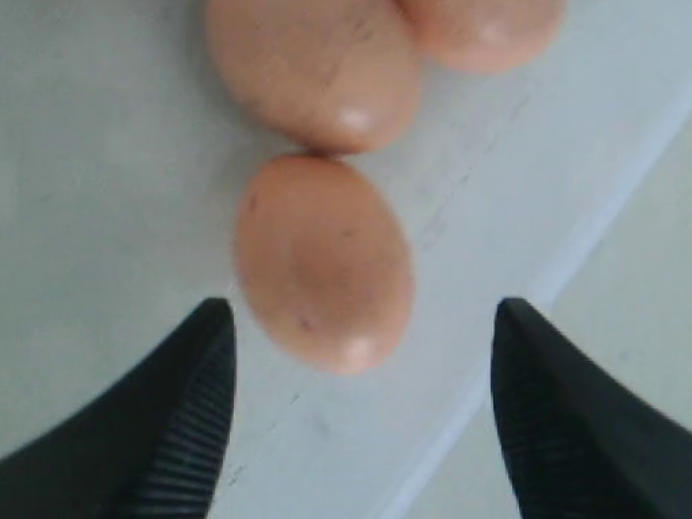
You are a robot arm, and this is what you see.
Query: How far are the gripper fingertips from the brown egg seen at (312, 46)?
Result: approximately 6.9 cm
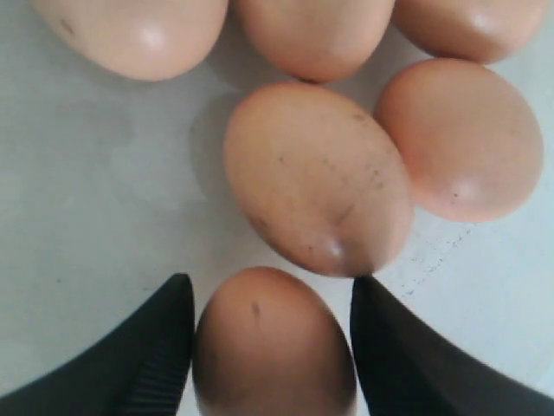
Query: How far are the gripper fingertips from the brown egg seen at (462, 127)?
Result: approximately 6.9 cm
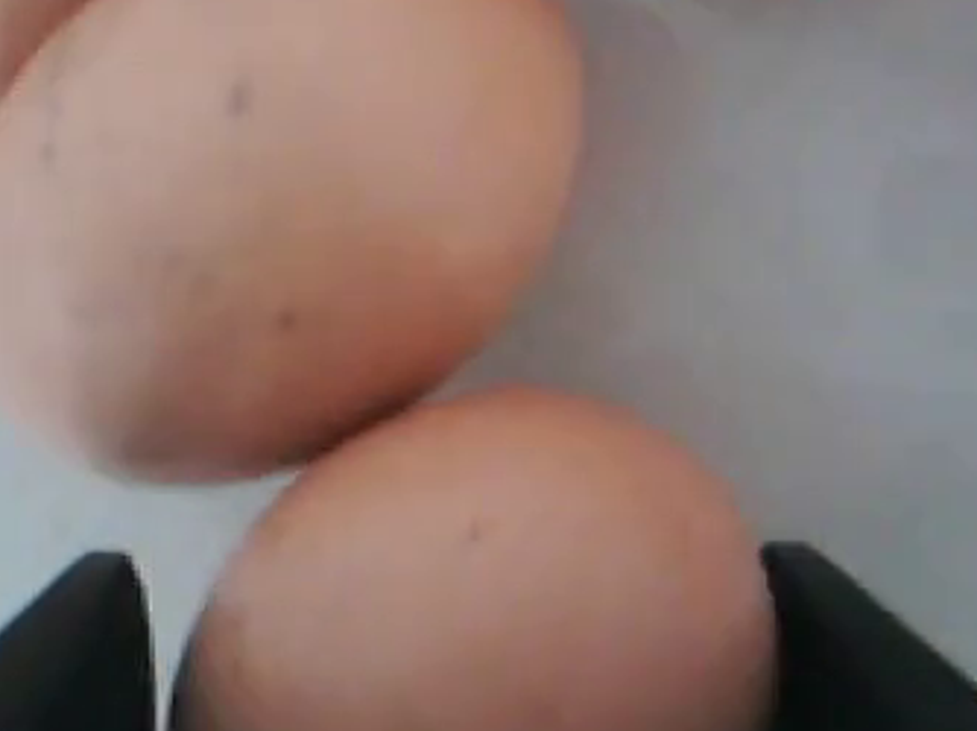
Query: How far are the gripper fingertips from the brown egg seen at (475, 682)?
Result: approximately 2.9 cm
